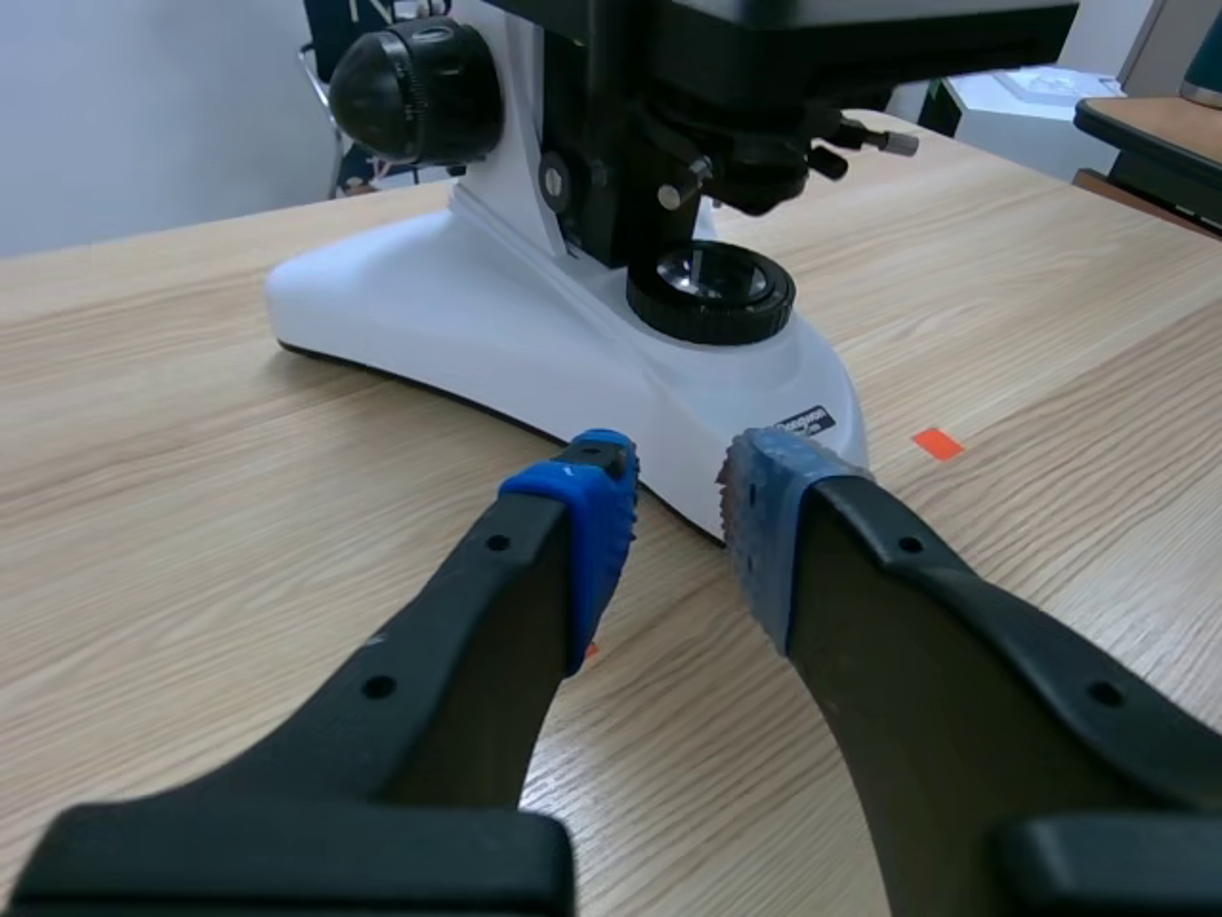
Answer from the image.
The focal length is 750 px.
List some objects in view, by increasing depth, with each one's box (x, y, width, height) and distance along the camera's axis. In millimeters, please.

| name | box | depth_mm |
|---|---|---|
| white and black microscope | [267, 0, 810, 537] | 302 |
| red tape marker | [913, 428, 51, 34] | 358 |
| white box | [936, 67, 187, 114] | 1569 |

